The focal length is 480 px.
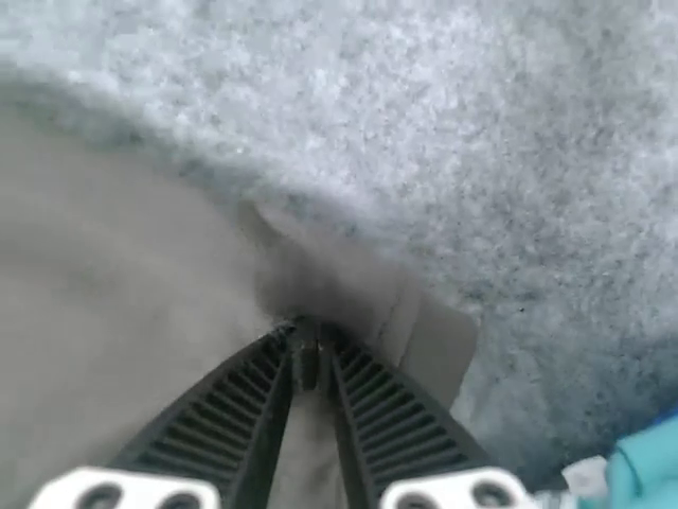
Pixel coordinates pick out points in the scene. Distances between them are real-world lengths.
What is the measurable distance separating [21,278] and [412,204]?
9.9cm

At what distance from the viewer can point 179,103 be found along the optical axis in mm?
119

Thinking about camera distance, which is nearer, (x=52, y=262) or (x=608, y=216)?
(x=52, y=262)

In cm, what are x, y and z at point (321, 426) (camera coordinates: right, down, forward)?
(-0.8, 4.7, 13.1)

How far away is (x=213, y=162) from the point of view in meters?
0.12

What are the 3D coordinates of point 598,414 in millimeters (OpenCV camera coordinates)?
(79, 51, 153)

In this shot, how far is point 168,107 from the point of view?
0.390ft

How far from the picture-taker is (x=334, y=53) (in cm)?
12.2

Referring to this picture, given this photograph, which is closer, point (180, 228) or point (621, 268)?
point (180, 228)

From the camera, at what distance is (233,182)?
0.12 m

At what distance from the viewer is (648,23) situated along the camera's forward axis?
0.13m

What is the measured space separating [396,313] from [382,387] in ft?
0.09

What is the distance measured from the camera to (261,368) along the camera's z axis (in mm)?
115

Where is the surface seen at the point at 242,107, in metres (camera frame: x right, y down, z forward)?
(-0.027, -0.037, 0.121)

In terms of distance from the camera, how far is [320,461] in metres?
0.13

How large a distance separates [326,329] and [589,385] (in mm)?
88

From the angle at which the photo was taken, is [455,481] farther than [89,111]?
No

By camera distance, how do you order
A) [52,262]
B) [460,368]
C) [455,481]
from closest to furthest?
[455,481], [52,262], [460,368]

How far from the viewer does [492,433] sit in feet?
0.49

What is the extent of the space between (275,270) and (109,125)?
5.4cm

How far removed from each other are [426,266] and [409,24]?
0.06 metres

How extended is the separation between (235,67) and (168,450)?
3.47 inches

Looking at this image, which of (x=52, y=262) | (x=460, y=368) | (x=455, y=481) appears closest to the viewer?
(x=455, y=481)
